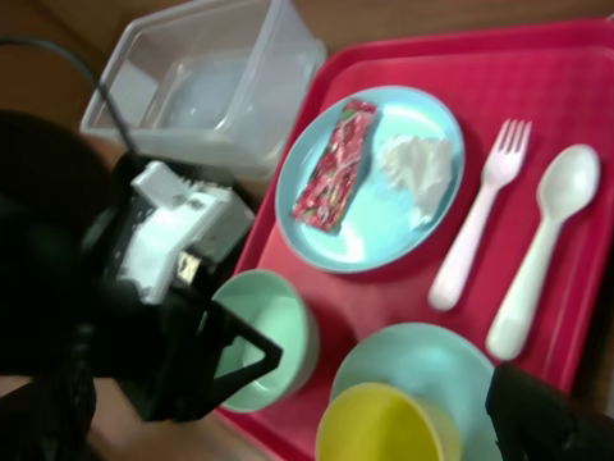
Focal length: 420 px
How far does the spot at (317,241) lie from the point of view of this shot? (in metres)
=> ~0.401 m
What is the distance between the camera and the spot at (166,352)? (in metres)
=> ~0.206 m
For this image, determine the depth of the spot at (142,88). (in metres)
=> ~0.621 m
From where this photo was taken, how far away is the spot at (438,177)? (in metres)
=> ~0.322 m
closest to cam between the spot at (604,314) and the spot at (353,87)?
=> the spot at (604,314)
